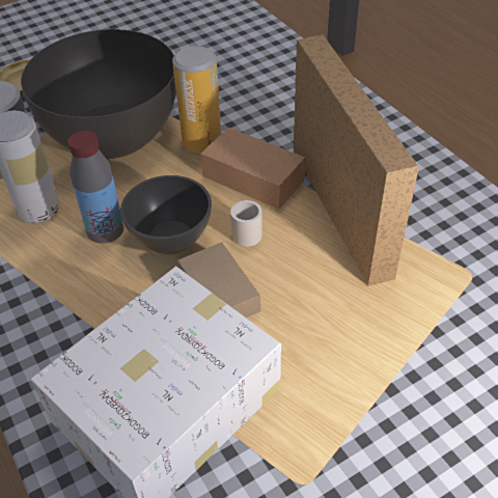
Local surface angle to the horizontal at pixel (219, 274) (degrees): 0
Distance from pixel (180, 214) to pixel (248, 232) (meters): 0.09
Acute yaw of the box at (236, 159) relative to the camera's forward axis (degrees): 56
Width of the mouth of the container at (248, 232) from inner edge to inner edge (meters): 0.03
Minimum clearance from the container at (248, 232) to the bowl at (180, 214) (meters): 0.02
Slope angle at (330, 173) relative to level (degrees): 90
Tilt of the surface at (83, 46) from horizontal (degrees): 85
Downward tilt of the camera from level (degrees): 48
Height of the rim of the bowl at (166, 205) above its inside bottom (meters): 0.05
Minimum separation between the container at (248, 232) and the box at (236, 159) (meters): 0.04
